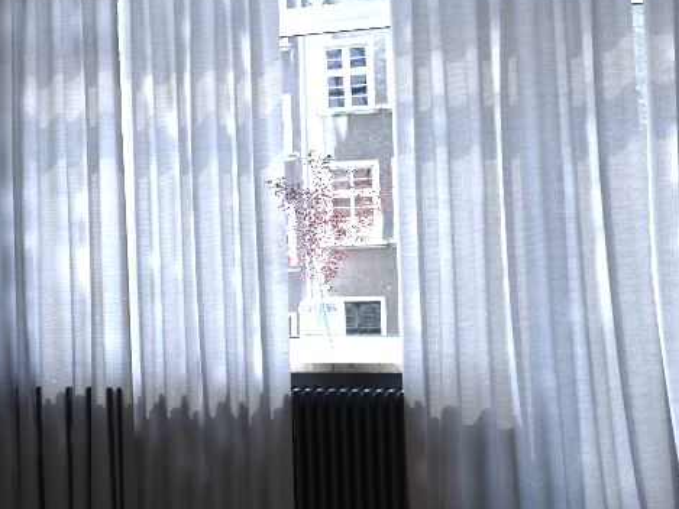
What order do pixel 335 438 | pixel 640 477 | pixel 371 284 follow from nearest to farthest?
1. pixel 640 477
2. pixel 335 438
3. pixel 371 284

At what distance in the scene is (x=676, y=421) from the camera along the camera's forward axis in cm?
451

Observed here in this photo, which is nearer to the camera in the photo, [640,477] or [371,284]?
[640,477]

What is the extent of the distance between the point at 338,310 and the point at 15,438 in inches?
57.6

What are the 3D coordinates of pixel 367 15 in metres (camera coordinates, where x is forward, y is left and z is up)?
(5.15, -0.11, 0.96)

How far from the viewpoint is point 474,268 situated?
184 inches

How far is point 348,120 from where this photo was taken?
5202 millimetres

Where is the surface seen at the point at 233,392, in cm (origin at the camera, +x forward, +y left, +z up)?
(490, 40, -53)

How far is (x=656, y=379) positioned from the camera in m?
4.50

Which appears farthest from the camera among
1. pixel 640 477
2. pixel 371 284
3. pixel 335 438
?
pixel 371 284

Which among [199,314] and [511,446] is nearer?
[511,446]

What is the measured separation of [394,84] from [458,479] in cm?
145

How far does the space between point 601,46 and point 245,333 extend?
166cm

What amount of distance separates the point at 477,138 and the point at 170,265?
1.28 m

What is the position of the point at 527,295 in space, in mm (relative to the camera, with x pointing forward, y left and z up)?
(4592, -655, -143)

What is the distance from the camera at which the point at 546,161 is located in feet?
15.0

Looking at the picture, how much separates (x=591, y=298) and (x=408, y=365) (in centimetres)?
70

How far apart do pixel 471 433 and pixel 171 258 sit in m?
1.32

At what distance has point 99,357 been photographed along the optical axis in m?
5.08

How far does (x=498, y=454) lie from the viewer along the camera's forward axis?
4.63 m

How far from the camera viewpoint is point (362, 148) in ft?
17.0

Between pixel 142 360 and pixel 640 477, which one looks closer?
pixel 640 477

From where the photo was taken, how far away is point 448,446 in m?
4.73
